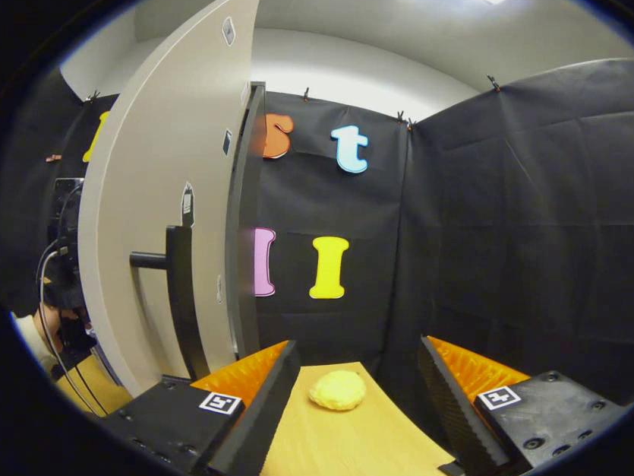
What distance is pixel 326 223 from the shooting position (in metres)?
0.964

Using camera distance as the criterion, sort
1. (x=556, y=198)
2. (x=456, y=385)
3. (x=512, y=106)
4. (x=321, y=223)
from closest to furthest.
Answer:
1. (x=456, y=385)
2. (x=556, y=198)
3. (x=512, y=106)
4. (x=321, y=223)

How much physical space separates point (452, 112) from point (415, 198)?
446 millimetres

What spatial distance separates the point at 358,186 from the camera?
98.8cm

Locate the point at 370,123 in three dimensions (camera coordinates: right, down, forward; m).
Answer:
(0.233, -0.612, 1.012)

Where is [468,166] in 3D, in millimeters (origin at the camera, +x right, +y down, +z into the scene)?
(505, -279, 678)

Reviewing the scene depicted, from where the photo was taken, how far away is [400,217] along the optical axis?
103.2 cm

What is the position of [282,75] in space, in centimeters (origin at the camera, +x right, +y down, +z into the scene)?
(-22.2, -93.6, 99.0)

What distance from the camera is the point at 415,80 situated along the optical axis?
1.158 m

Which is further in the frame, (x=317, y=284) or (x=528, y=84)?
(x=317, y=284)

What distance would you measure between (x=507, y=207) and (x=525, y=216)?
68mm

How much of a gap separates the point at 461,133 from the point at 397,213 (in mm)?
479

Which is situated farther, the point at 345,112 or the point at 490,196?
the point at 345,112

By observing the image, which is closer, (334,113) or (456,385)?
(456,385)

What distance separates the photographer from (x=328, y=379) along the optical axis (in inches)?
22.39

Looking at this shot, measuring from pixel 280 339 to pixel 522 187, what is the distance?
1.062 m

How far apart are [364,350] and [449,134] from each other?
1.112 metres

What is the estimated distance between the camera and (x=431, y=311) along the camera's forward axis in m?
0.777

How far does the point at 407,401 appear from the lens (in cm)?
78.6

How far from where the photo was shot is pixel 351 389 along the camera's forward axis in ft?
1.708

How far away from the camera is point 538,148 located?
0.413 meters

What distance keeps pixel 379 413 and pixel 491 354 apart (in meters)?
0.376

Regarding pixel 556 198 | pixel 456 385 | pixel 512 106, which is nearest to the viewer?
pixel 456 385
